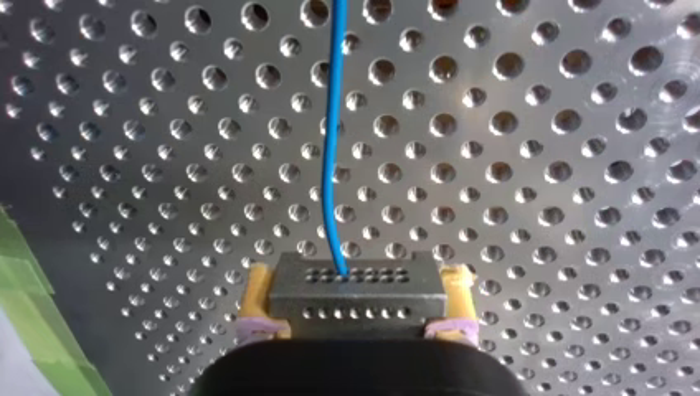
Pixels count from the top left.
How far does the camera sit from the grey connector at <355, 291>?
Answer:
11.1 centimeters
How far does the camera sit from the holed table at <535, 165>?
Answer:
17.8 centimeters
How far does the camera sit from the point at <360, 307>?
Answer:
11.1 centimeters
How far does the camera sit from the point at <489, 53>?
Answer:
15.7 centimeters
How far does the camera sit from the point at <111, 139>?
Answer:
20.2 centimeters
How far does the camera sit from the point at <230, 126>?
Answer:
19.2 centimeters
